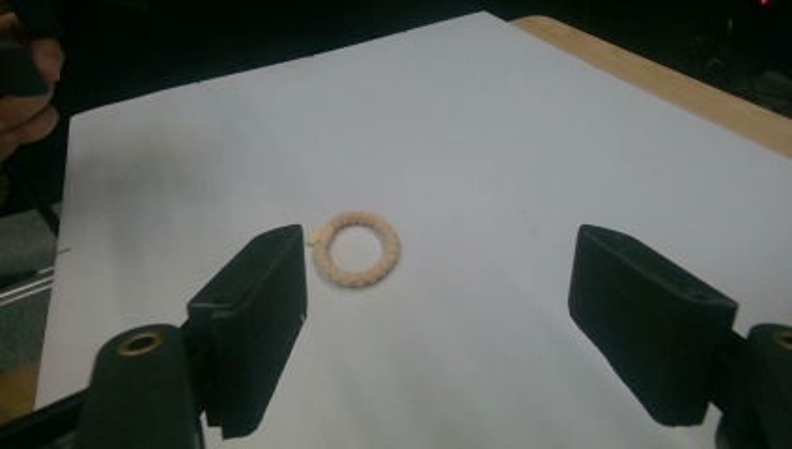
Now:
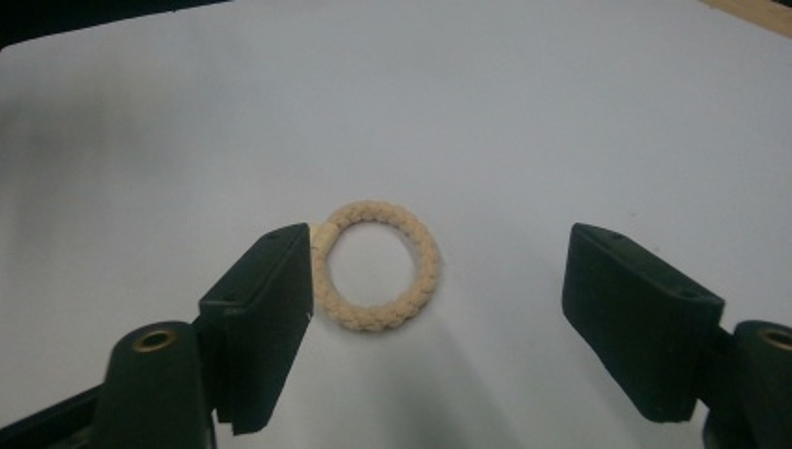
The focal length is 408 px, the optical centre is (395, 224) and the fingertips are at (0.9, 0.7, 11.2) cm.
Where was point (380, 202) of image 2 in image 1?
[361, 212]
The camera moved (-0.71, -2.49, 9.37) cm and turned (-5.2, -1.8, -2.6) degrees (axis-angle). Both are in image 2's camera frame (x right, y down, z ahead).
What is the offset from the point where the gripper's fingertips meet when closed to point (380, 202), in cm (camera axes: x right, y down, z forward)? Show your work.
Match in image 1: (361, 212)
Lens distortion: small, but the shift is too small to rely on once the turn is undone
Depth ~ 18.1 cm
Right of the camera = (x - centre x) * depth / focal length = (380 - 395) * 18.1 / 408 = -0.7 cm
Down from the camera = (y - centre y) * depth / focal length = (202 - 224) * 18.1 / 408 = -1.0 cm
From the fingertips = (right, down, depth) - fingertips = (-0.7, -1.0, 18.1) - (0.9, 0.7, 11.2) = (-1.6, -1.7, 6.9) cm
Between the fingers? no
